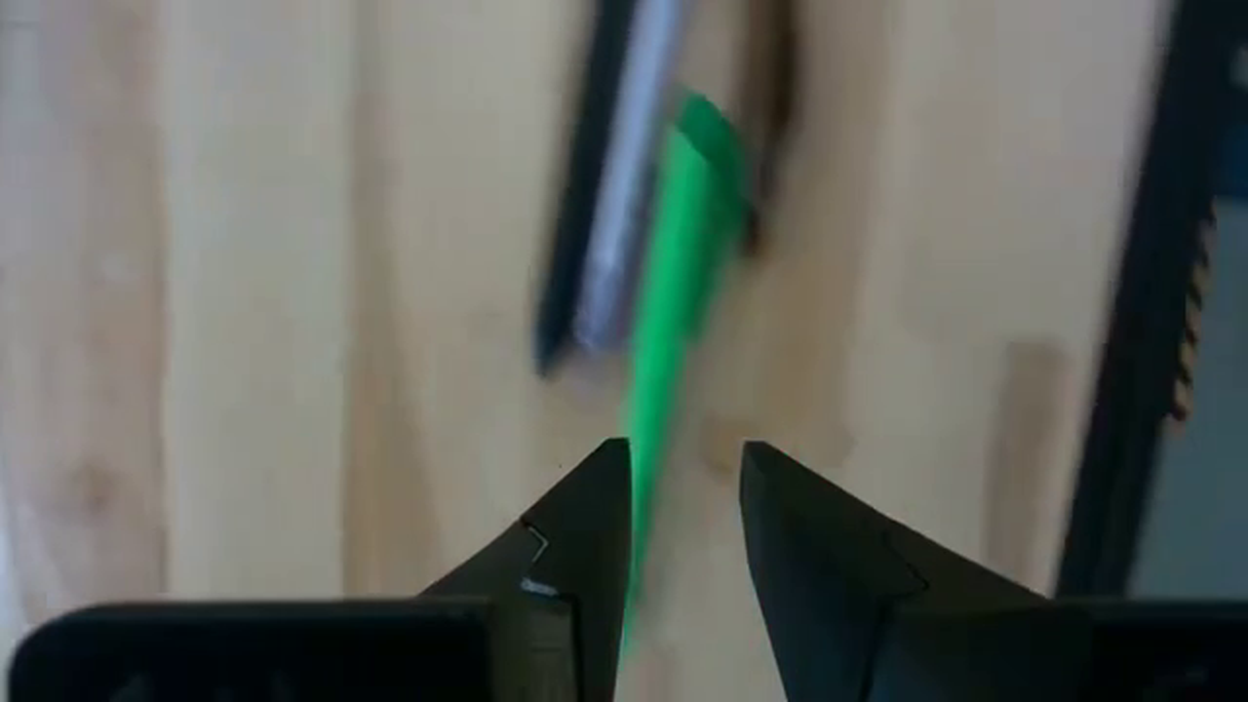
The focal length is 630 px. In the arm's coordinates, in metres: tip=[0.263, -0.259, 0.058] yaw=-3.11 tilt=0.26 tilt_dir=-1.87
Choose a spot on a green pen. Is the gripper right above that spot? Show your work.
Green pen: at (679, 312)
Where the gripper would land: (656, 417)
Gap right in the image ≈ 0.005 m
Gap up in the image ≈ 0.026 m
Image right, in the arm's axes = (cos(yaw), sin(yaw)) = (cos(-3.11), sin(-3.11)) = (-1.000, -0.032)
Image up, in the arm's axes = (-sin(yaw), cos(yaw)) = (0.032, -1.000)
Move = gap right · image right + gap up · image up = 0.005 · (-1.000, -0.032) + 0.026 · (0.032, -1.000) = (-0.004, -0.026) m
Target = tip + move = (0.263, -0.259) + (-0.004, -0.026) = (0.259, -0.285) m
Length of the move = √((-0.004)² + (-0.026)²) = 0.026 m
Lined up (within 0.02 m)? 0.026 ≥ 0.02, so no
